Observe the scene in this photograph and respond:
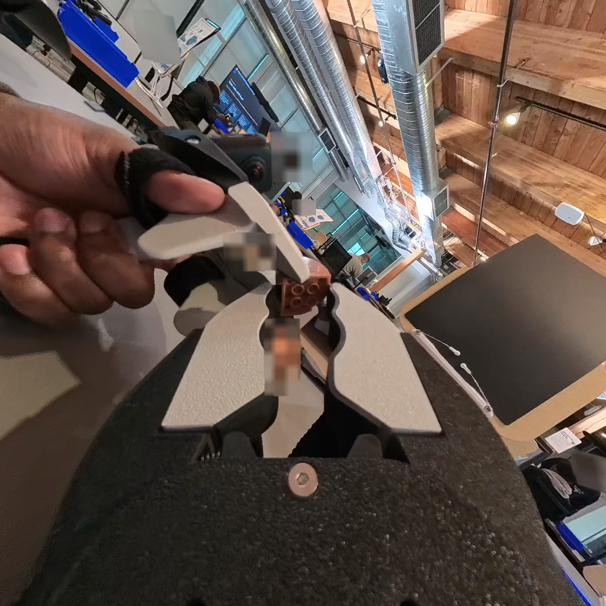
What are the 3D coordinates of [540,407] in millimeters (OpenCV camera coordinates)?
(446, 197, 477)

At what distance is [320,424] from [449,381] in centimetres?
20.5

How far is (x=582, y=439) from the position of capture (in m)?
4.149

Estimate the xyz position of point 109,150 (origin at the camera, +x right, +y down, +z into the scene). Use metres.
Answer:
(-0.095, -0.075, 0.124)

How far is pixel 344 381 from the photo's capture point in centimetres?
7.5

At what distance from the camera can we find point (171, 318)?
236mm

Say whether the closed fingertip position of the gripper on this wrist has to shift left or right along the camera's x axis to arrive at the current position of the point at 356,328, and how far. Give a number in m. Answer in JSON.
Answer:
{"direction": "right", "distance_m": 0.021}

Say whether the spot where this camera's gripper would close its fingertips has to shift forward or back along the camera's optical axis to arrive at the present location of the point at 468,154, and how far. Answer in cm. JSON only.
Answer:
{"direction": "forward", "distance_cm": 328.4}

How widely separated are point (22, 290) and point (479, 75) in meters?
4.401

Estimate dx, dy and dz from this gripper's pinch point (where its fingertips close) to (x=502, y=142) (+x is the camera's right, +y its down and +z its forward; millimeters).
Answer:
(2558, -2040, 3107)

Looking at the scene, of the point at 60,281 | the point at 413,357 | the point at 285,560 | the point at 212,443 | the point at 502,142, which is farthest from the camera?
the point at 502,142

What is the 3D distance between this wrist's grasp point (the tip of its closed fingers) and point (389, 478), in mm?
105

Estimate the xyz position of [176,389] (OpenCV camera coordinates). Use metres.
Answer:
(-0.036, 0.024, 0.071)

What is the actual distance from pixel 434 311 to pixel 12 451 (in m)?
0.664

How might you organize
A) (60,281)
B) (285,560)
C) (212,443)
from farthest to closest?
(60,281)
(212,443)
(285,560)

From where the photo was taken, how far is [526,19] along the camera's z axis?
2.204 m

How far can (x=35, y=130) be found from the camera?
0.115 m

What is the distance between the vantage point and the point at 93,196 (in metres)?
0.133

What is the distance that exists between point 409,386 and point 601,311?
2.480 feet

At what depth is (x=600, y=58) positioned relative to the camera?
6.119ft

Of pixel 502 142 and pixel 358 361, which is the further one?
pixel 502 142

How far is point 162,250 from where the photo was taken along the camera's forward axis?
0.102 metres

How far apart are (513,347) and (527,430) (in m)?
0.159

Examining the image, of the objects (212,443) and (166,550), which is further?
(212,443)

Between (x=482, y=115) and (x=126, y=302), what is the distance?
4685 mm

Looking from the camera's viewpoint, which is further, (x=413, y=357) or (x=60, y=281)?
(x=60, y=281)

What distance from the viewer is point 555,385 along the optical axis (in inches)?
19.03
